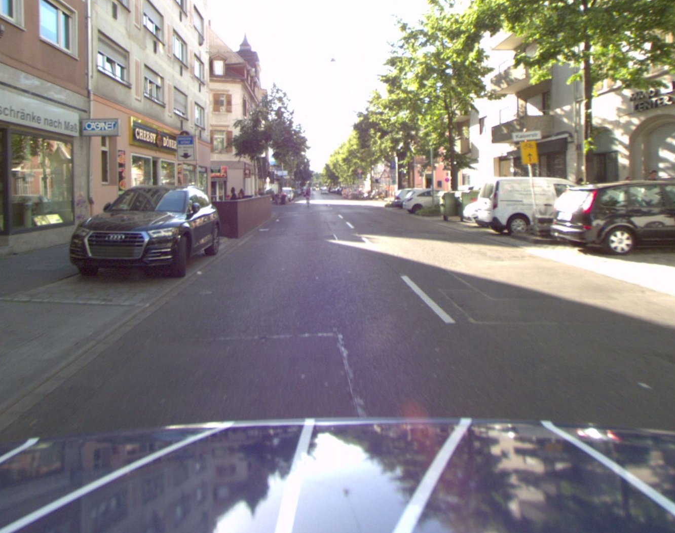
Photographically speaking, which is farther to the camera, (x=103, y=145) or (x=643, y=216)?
(x=103, y=145)

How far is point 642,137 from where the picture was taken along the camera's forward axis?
58.7ft

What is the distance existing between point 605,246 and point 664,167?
10091 mm

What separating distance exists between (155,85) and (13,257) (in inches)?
461

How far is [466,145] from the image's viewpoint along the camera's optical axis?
35943 millimetres

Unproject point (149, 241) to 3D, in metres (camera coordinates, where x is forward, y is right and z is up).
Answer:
(7.46, -3.12, 0.43)

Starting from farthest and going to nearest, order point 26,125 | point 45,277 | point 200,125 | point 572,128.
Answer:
point 200,125 > point 572,128 > point 26,125 > point 45,277

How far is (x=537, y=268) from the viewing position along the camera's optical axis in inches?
386

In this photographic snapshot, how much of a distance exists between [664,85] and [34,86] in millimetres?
19882

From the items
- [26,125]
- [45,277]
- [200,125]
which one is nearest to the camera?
[45,277]

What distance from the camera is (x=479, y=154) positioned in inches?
1360

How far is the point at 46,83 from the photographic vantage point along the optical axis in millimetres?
10468

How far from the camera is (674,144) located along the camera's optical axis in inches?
658

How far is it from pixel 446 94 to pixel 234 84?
26.2 metres

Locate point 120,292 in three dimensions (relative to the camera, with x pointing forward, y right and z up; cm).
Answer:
(762, -363, -40)

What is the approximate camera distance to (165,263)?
24.5ft

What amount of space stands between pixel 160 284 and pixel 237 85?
127 ft

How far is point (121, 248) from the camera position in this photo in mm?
7303

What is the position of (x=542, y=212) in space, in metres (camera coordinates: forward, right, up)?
(14.19, 6.12, 1.71)

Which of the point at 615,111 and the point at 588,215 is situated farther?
the point at 615,111

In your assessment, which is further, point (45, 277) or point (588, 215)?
point (588, 215)

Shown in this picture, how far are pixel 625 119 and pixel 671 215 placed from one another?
10511mm

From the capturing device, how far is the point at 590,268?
974cm
